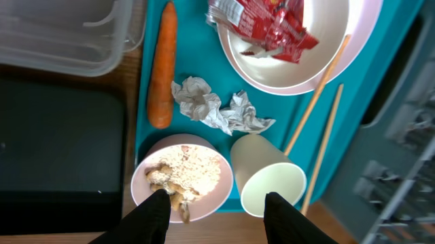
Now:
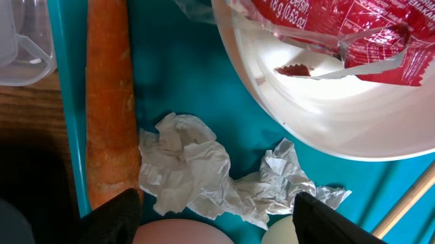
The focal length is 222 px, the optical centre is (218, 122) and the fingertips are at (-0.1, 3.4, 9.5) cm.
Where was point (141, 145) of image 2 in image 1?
[173, 91]
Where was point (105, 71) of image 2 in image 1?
[167, 47]
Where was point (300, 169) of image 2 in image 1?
[249, 101]
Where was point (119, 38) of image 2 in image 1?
[174, 33]
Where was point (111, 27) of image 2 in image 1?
[172, 28]
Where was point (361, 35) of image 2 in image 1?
[273, 40]
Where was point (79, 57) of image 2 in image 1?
[154, 41]
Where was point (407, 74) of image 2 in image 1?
[293, 58]
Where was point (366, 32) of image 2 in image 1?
[276, 40]
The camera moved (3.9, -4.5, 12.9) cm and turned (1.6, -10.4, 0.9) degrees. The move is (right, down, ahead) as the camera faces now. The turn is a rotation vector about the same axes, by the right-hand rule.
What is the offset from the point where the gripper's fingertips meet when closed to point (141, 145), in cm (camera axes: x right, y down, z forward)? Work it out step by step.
Match in image 1: (173, 91)
Lens distortion: small
Without the rotation = (173, 91) rotated by (-1.6, 10.4, -0.9) degrees = (214, 98)
Shift in x = 214 - 141 = 73 px
Pixels from centre = 214 - 218 = -4 px
Depth = (focal length · move right - pixels from centre · move ahead) / shift = (222 · 3.9 - (-4) · 12.9) / 73 = (865.8 - (-51.6)) / 73 = 917.4 / 73 = 12.6 cm
Right of the camera = (x - centre x) · depth / focal length = (141 - 218) · 12.6 / 222 = -4.4 cm
Down from the camera = (y - centre y) · depth / focal length = (145 - 122) · 12.6 / 222 = 1.3 cm
Offset = (right, down, depth) - fingertips = (-4.4, 1.3, 12.6) - (-0.1, 3.4, 9.5) = (-4.3, -2.1, 3.1) cm
Is that point where the fingertips would close? no
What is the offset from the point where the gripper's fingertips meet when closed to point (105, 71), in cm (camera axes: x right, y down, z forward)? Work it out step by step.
Match in image 1: (167, 47)
Lens distortion: small
Without the rotation = (167, 47) rotated by (-1.6, 10.4, -0.9) degrees = (207, 56)
Shift in x = 207 - 105 = 102 px
Pixels from centre = 207 - 218 = -11 px
Depth = (focal length · move right - pixels from centre · move ahead) / shift = (222 · 3.9 - (-11) · 12.9) / 102 = (865.8 - (-141.9)) / 102 = 1007.7 / 102 = 9.9 cm
Right of the camera = (x - centre x) · depth / focal length = (105 - 218) · 9.9 / 222 = -5.0 cm
Down from the camera = (y - centre y) · depth / focal length = (71 - 122) · 9.9 / 222 = -2.3 cm
Offset = (right, down, depth) - fingertips = (-5.0, -2.3, 9.9) - (-0.1, 3.4, 9.5) = (-4.9, -5.7, 0.4) cm
Is that point where the fingertips would close? no
